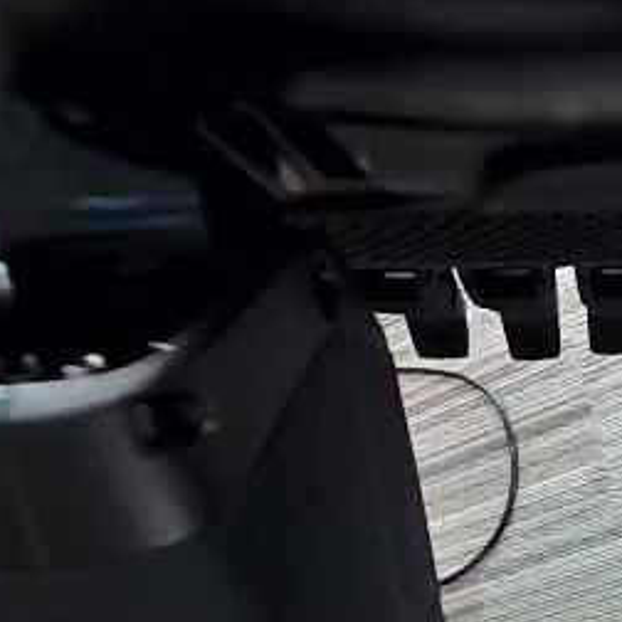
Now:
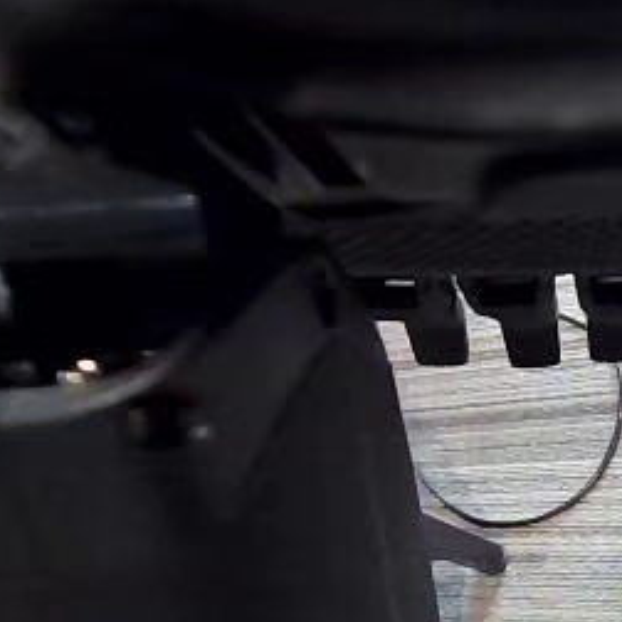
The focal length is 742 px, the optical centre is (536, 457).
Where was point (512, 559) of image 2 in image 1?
[450, 617]
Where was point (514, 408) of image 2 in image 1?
hidden
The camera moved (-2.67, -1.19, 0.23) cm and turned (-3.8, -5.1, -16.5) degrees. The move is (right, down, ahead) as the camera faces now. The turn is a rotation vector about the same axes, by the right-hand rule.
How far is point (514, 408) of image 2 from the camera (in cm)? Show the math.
Match in image 1: hidden, so can't triangulate
Estimated depth: about 71.5 cm
